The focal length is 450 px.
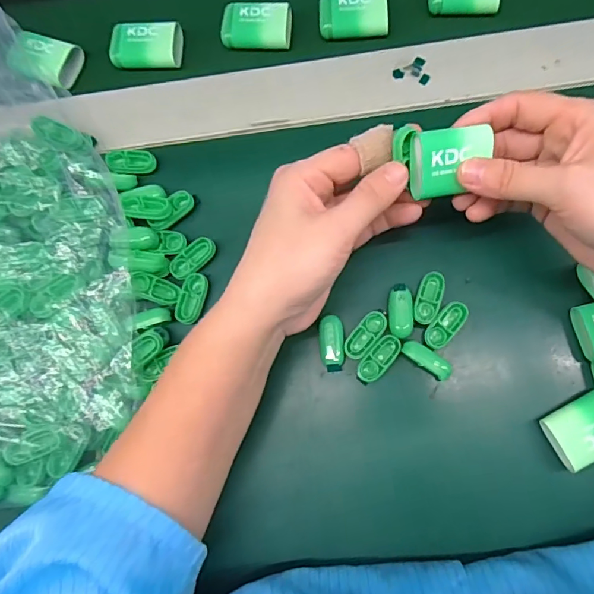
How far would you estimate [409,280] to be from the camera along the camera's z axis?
301 millimetres

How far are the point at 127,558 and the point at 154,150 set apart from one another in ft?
0.843

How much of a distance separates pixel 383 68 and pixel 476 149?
0.138m

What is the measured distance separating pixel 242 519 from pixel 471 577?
136mm

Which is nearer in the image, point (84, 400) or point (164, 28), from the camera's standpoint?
point (84, 400)

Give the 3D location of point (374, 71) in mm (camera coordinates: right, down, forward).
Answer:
(58, -165, 329)

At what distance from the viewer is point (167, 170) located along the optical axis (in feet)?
1.115

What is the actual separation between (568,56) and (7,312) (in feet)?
1.347

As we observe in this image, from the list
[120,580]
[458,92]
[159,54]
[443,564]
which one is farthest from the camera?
[159,54]

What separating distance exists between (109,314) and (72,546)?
0.422 ft

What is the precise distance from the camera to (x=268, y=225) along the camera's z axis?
0.747 feet

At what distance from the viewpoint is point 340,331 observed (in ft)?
0.958

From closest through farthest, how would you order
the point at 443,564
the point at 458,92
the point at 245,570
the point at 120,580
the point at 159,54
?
the point at 120,580 < the point at 443,564 < the point at 245,570 < the point at 458,92 < the point at 159,54

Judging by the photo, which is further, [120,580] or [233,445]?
[233,445]

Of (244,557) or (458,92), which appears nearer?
(244,557)

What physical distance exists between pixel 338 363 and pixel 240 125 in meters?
0.189

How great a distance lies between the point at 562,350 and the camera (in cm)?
27.3

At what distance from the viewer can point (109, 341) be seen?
289mm

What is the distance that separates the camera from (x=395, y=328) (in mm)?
284

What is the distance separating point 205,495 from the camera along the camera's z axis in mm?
257

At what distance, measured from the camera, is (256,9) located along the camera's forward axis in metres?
0.347

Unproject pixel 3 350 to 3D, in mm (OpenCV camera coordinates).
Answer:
(-172, 32, 290)

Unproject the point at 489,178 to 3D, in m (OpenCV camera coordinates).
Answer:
(0.098, -0.060, 0.221)
